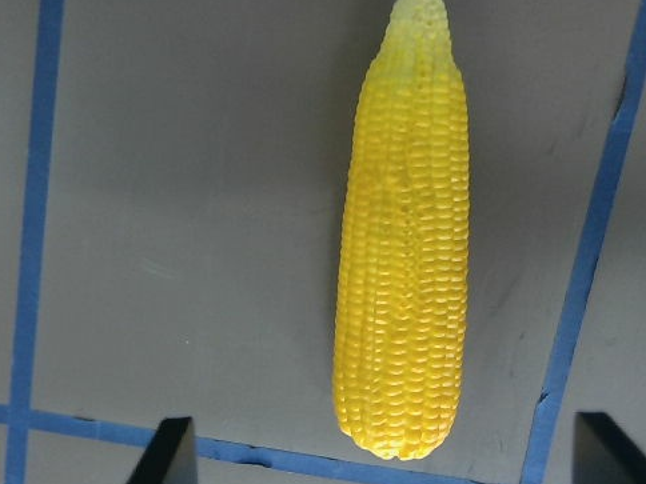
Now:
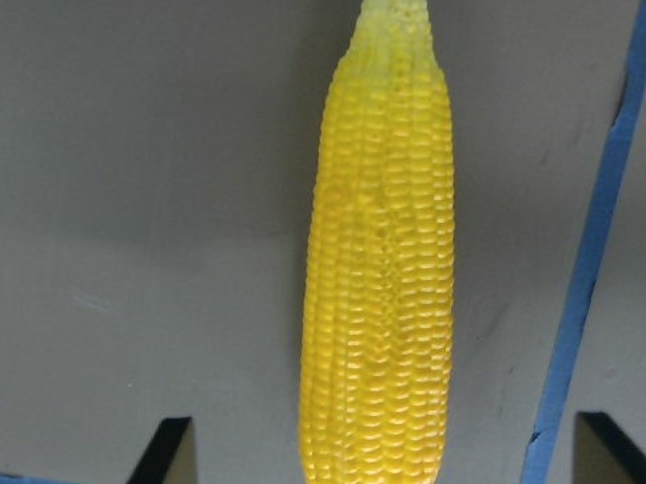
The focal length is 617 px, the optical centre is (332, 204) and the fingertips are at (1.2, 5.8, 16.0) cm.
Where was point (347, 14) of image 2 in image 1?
[379, 20]
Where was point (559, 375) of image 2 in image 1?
[565, 342]
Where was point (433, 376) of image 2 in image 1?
[449, 334]
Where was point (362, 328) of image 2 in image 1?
[388, 289]
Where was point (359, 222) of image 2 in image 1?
[387, 199]
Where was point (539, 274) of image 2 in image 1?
[547, 250]
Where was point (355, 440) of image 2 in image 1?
[381, 386]
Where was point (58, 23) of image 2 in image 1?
[133, 28]
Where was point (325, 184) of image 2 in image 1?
[357, 168]
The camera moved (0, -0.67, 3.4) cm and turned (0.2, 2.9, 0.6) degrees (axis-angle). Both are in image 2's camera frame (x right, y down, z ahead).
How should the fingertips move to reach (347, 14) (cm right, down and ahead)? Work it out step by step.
In image 1: (379, 20)
Lens distortion: small
With the camera's turn undone = (379, 20) rotated by (-0.2, -2.9, -0.6) degrees = (346, 22)
Parallax in y = 22 − 14 = 8 px, too small to triangulate
Estimated depth ≈ 21.5 cm
Right of the camera = (x − centre x) × depth / focal length = (347 − 332) × 21.5 / 617 = 0.5 cm
Down from the camera = (y − centre y) × depth / focal length = (14 − 204) × 21.5 / 617 = -6.6 cm
From the fingertips = (right, down, depth) − fingertips = (0.5, -6.6, 21.5) − (1.2, 5.8, 16.0) = (-0.7, -12.4, 5.5) cm
Between the fingers? no
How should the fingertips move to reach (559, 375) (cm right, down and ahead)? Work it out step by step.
In image 1: (565, 342)
Lens distortion: small
With the camera's turn undone = (565, 342) rotated by (-0.2, -2.9, -0.6) degrees = (532, 340)
Parallax in y = 340 − 375 = -35 px
Pixels from centre = 340 − 204 = 136 px
Depth = (focal length × move down − pixels from centre × move ahead) / parallax = (617 × (-0.67) − 136 × 3.4) / (-35) = (-413.39 − 462.4) / (-35) = -875.79 / (-35) = 25.0 cm
Right of the camera = (x − centre x) × depth / focal length = (559 − 332) × 25.0 / 617 = 9.2 cm
Down from the camera = (y − centre y) × depth / focal length = (375 − 204) × 25.0 / 617 = 6.9 cm
From the fingertips = (right, down, depth) − fingertips = (9.2, 6.9, 25.0) − (1.2, 5.8, 16.0) = (8.0, 1.1, 9.0) cm
Between the fingers? no
